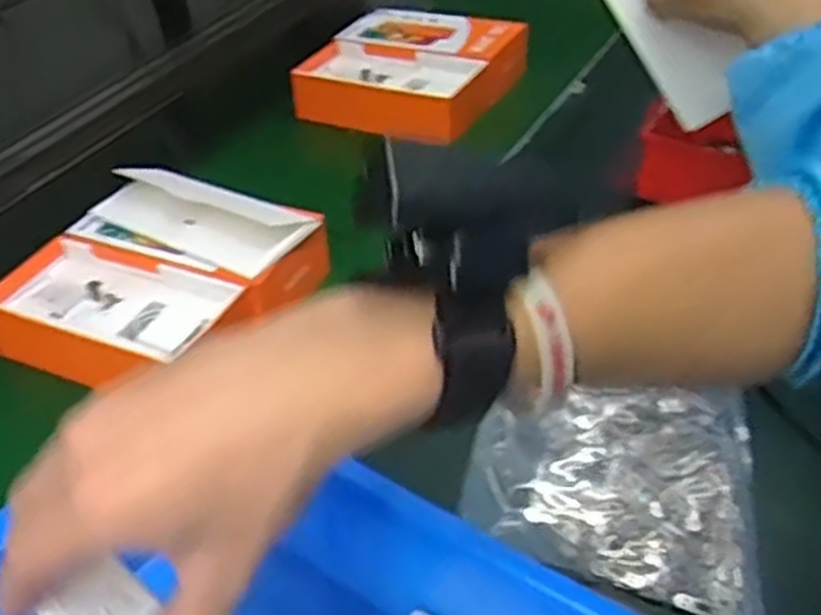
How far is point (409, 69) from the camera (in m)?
0.892
